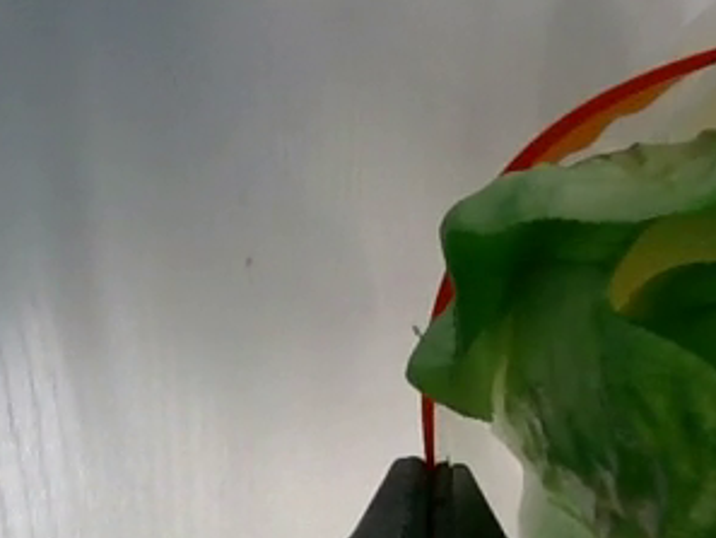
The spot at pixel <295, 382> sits 0.27 meters from the camera.
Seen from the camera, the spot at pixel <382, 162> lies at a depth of 0.27 meters.
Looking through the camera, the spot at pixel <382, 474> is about 0.29 meters away.
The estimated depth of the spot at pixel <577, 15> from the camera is 0.31 meters.
